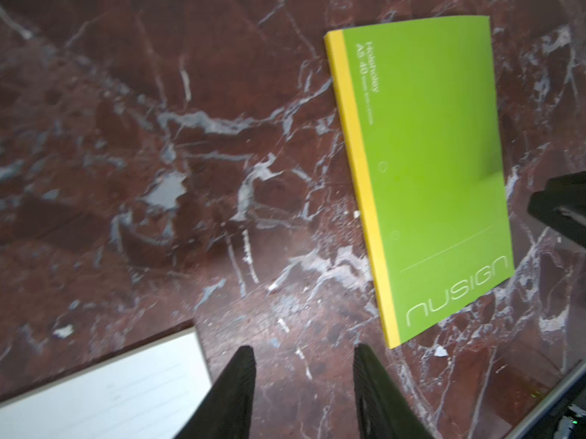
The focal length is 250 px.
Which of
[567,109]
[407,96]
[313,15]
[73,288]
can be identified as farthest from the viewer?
[567,109]

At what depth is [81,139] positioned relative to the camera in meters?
0.118

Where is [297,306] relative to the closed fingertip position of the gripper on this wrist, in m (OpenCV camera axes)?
(-0.001, 0.003, 0.066)

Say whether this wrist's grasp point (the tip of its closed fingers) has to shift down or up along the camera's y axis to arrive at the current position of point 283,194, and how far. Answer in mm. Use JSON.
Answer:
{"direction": "up", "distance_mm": 65}

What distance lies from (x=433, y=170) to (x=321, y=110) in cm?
10.0

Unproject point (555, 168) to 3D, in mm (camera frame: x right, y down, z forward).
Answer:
(282, -51, 250)

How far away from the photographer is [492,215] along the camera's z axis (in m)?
0.212

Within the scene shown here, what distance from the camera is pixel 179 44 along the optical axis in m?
0.127

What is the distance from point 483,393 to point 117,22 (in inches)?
15.54

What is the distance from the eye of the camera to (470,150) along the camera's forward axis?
0.198 meters

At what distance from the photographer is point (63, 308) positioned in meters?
0.122

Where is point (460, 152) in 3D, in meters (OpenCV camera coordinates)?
(0.137, -0.051, 0.194)

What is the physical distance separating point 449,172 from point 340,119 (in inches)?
4.03

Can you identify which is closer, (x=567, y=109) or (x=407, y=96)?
(x=407, y=96)

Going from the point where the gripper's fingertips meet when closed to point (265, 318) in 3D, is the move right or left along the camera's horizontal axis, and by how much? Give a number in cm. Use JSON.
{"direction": "left", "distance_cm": 2.2}

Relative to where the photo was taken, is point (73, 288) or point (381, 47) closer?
point (73, 288)

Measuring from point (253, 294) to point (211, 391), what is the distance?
78 millimetres

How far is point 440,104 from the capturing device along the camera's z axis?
183 millimetres

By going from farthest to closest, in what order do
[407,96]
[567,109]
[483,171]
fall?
[567,109]
[483,171]
[407,96]

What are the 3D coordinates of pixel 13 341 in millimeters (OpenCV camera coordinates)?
(-126, 52, 117)

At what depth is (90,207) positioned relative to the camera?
4.78 inches

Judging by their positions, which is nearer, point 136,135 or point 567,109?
point 136,135

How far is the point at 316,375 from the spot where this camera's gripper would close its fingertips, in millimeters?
94

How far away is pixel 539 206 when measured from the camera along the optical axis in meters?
0.162

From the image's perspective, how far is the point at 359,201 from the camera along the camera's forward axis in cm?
16.9

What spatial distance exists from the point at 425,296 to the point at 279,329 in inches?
4.72

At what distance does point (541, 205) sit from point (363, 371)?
17.9cm
